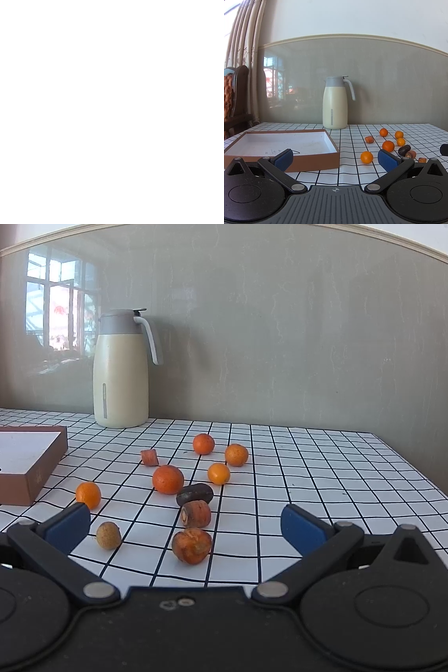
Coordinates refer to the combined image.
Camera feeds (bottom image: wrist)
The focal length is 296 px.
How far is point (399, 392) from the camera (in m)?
0.655
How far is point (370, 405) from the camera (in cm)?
68.4
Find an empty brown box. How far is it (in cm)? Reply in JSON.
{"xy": [35, 479], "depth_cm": 36.5}
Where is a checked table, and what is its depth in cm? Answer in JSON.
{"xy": [312, 468], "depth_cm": 48.3}
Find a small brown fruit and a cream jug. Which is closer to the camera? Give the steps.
Small brown fruit: pixel (109, 535), depth ≈ 27.4 cm
Cream jug: pixel (120, 377), depth ≈ 64.4 cm
Compare the depths: 27.4 < 64.4
Closer to the camera: small brown fruit
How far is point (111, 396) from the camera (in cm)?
65.3
